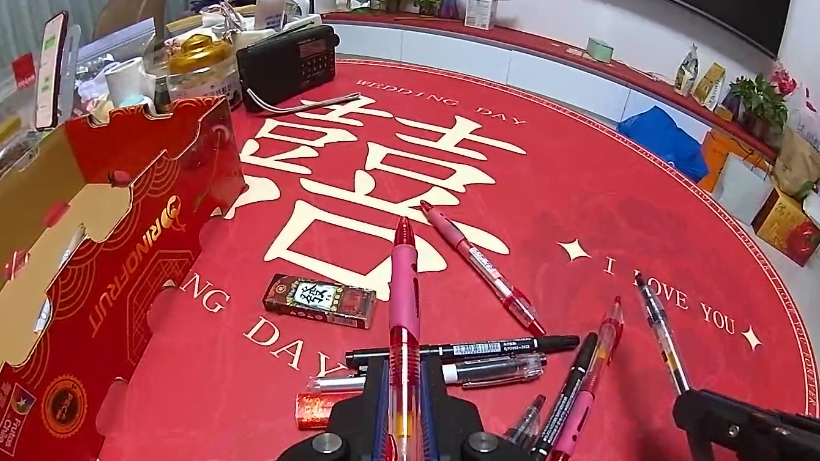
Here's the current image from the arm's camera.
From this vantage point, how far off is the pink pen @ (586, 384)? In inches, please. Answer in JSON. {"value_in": 7.5}
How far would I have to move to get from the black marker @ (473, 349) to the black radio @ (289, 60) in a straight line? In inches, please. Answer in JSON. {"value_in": 17.1}
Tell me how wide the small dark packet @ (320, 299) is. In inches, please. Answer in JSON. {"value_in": 1.0}
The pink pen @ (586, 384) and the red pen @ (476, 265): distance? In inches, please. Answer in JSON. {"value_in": 4.3}
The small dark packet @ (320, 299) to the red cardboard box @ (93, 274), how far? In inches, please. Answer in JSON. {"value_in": 5.3}
